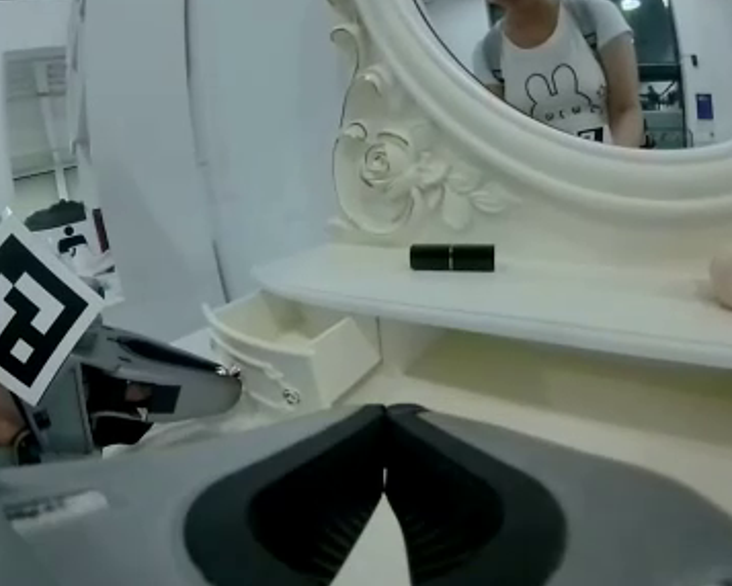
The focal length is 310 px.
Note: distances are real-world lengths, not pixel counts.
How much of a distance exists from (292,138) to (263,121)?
90 millimetres

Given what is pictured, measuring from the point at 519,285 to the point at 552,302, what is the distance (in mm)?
35

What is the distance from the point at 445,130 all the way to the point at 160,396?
30.1cm

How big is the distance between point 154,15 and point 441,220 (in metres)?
0.84

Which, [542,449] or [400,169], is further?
[400,169]

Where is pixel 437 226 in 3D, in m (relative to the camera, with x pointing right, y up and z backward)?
(0.074, 0.068, -0.308)

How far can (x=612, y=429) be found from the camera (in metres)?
0.18

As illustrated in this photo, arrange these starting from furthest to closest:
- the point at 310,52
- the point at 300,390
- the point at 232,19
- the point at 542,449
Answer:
the point at 232,19
the point at 310,52
the point at 300,390
the point at 542,449

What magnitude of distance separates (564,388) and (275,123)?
0.54 meters

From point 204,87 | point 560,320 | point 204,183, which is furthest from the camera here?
point 204,183

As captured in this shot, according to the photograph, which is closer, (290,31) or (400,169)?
(400,169)

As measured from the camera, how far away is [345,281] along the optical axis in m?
0.27

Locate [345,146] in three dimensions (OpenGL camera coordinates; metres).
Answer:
(-0.026, 0.172, -0.339)

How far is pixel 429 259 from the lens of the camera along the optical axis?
262 millimetres

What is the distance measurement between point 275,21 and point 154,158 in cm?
42.1

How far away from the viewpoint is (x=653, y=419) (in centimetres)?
17.1

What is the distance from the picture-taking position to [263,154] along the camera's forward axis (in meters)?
0.51

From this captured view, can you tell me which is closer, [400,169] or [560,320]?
[560,320]

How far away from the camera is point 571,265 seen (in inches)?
9.23

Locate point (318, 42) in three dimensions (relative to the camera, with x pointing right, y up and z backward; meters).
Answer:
(-0.072, 0.348, -0.348)

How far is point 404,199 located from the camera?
1.037ft

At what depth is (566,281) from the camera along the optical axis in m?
0.21

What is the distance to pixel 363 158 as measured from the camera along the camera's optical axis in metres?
0.31
